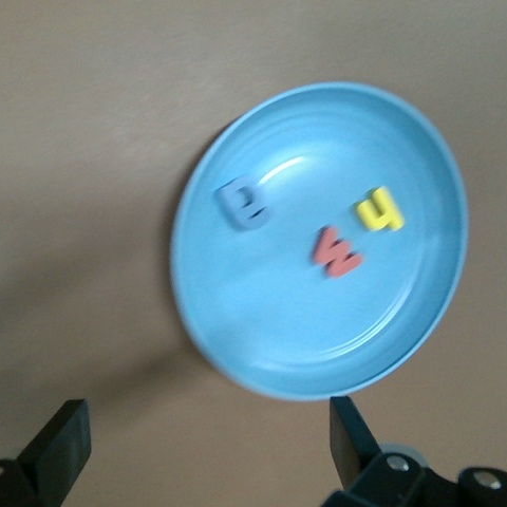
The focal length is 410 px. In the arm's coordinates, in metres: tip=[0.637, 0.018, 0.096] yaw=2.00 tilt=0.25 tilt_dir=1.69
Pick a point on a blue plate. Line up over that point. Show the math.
Blue plate: pixel (295, 332)
Going straight down, the gripper lands at: (181, 320)
Error right in the image ≈ 0.075 m
Error up in the image ≈ -0.014 m
Image right, in the arm's axes = (cos(yaw), sin(yaw)) = (cos(2.00), sin(2.00)) = (-0.416, 0.909)
Image up, in the arm's axes = (-sin(yaw), cos(yaw)) = (-0.909, -0.416)
Move = error right × image right + error up × image up = 0.075 × (-0.416, 0.909) + (-0.014) × (-0.909, -0.416) = (-0.018, 0.074) m
Target = tip + move = (0.637, 0.018) + (-0.018, 0.074) = (0.619, 0.092) m
Length of the move = √((-0.018)² + 0.074²) = 0.076 m
Already lined up (within 0.02 m)? 0.076 ≥ 0.02, so no
